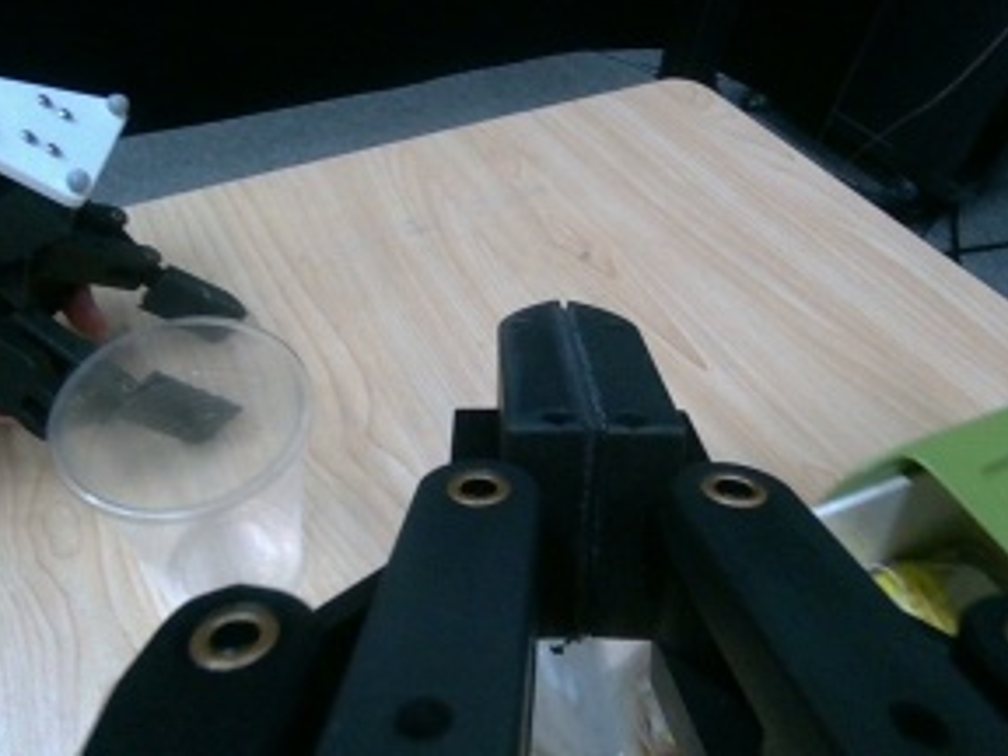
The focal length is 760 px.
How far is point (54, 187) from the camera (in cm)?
22.4
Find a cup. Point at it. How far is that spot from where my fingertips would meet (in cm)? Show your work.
Where the fingertips would meet: at (545, 379), depth ≈ 11.2 cm
Cup: at (180, 414), depth ≈ 23.9 cm
Ahead = object depth - fingertip depth = 23.9 - 11.2 = 12.7 cm
Right of the fingertips ≈ -10.5 cm
Down from the fingertips ≈ 1.9 cm
Straight-line distance = sqrt(ahead^2 + right^2 + down^2) = sqrt(12.7^2 + (-10.5)^2 + 1.9^2) = 16.6 cm
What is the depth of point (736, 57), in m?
1.57
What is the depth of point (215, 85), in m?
1.30
